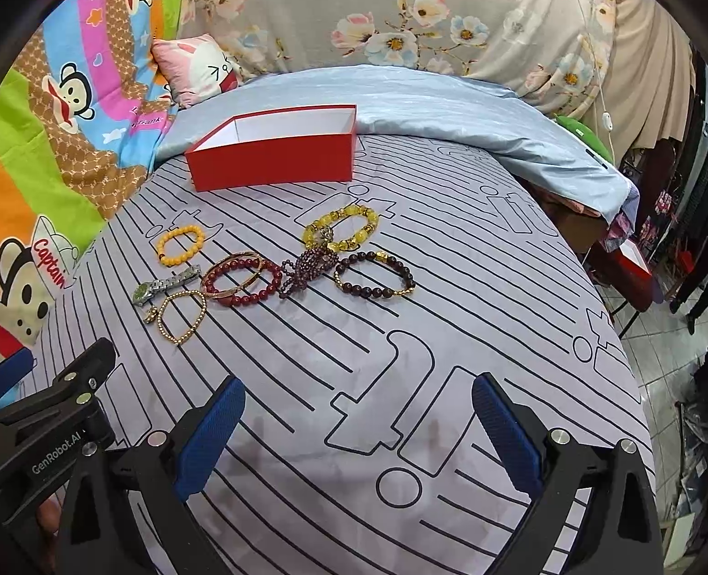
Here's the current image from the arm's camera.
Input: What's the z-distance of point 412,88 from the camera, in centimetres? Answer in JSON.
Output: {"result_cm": 75.4}
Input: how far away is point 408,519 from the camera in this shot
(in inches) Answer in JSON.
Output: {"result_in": 4.5}
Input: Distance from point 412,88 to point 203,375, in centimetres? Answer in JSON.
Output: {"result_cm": 97.3}
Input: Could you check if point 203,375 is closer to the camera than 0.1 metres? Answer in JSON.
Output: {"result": false}
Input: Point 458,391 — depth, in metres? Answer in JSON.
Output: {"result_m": 0.168}
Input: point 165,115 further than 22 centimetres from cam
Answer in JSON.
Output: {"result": true}
